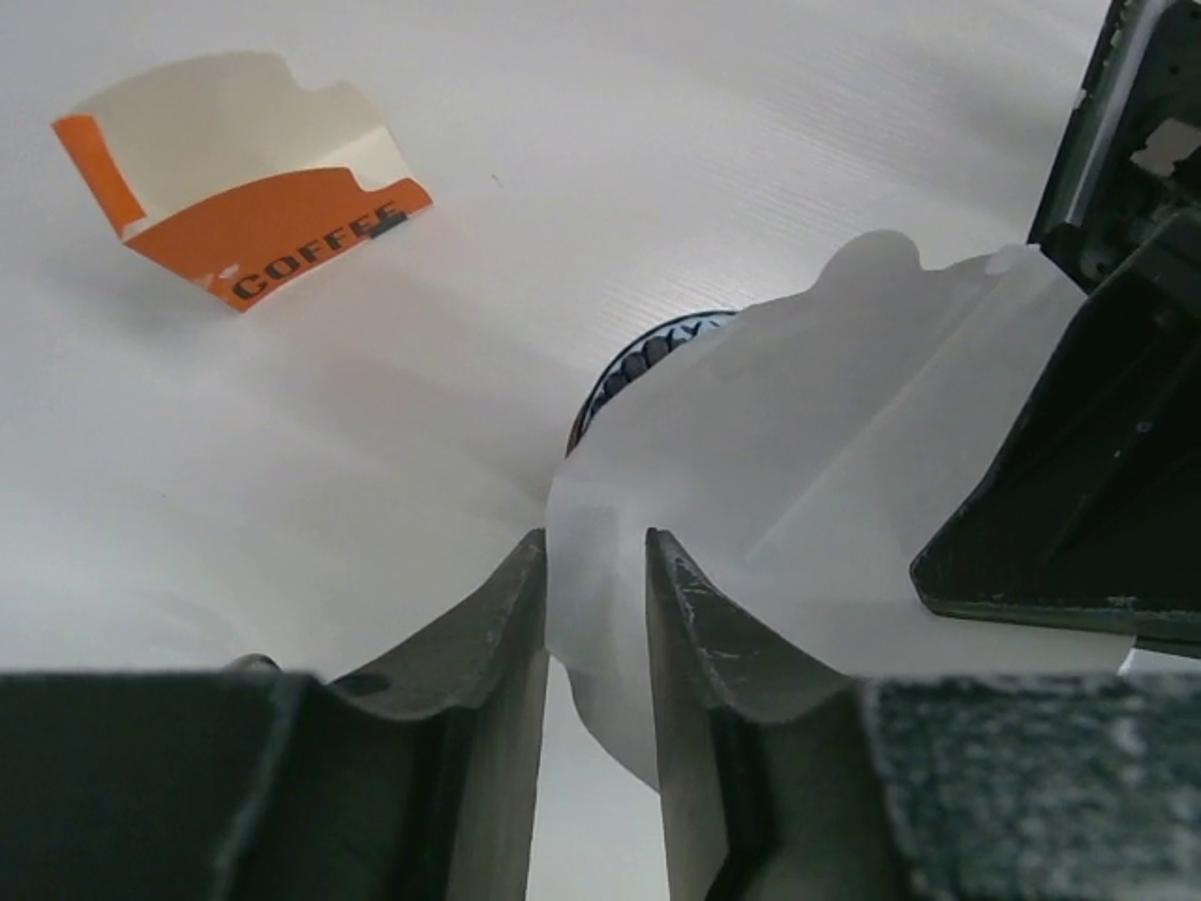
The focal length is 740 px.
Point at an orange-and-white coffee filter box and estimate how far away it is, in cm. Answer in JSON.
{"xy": [244, 179], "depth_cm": 30.1}
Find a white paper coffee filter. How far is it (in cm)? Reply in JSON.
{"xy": [807, 487], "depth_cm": 19.2}
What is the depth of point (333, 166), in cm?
33.4
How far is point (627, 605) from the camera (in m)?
0.18
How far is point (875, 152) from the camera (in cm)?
44.6
